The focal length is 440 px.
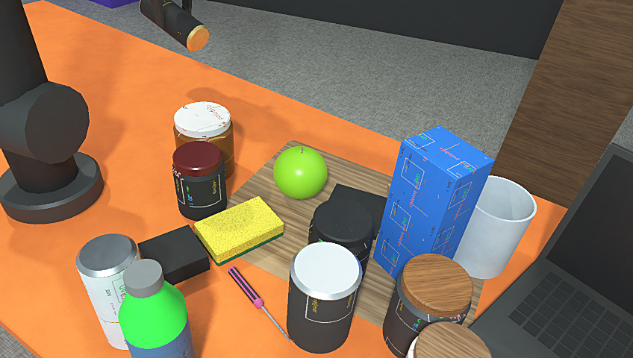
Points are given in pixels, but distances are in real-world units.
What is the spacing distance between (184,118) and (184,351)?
344 millimetres

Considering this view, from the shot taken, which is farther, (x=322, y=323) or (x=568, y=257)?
(x=568, y=257)

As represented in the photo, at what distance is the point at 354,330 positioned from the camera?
0.52 metres

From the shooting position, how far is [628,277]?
53.1 cm

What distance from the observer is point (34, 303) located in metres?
0.51

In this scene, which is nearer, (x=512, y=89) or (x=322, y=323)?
(x=322, y=323)

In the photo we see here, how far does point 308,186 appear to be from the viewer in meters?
0.64

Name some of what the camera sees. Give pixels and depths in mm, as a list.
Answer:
- box [430,198]: 472 mm
- mug [492,233]: 538 mm
- jar [425,299]: 426 mm

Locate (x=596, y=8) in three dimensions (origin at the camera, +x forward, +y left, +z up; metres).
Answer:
(1.339, -0.848, 0.518)

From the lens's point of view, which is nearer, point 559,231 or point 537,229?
point 559,231

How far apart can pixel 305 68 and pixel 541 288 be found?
82.54 inches

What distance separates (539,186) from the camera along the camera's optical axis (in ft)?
5.67

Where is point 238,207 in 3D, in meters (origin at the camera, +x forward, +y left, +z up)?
(0.622, 0.110, -0.041)

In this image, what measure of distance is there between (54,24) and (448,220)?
3.632 feet

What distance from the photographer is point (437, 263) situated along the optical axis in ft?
1.51

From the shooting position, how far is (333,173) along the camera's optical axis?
29.10 inches

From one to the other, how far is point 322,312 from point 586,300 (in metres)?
0.36

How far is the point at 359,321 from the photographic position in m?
0.53
